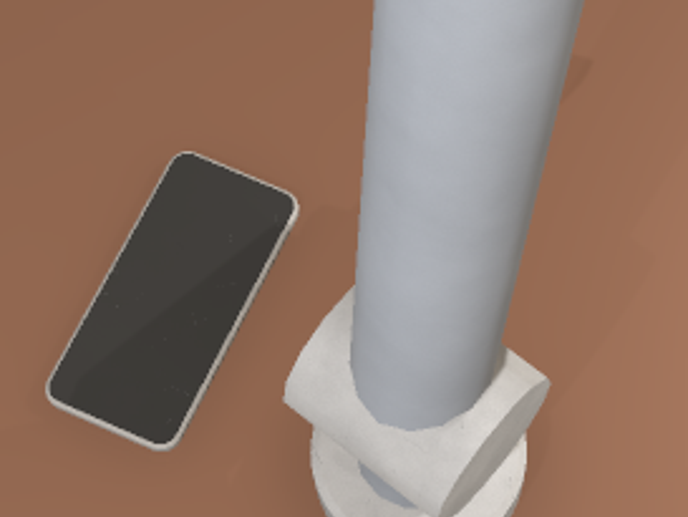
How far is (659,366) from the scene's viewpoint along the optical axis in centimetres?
94.6

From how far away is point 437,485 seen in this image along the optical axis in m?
0.781

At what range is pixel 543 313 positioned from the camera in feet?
3.149

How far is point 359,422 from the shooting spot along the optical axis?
79.2cm

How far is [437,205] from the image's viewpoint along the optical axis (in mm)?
606

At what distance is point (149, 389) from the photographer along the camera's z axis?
3.101 feet
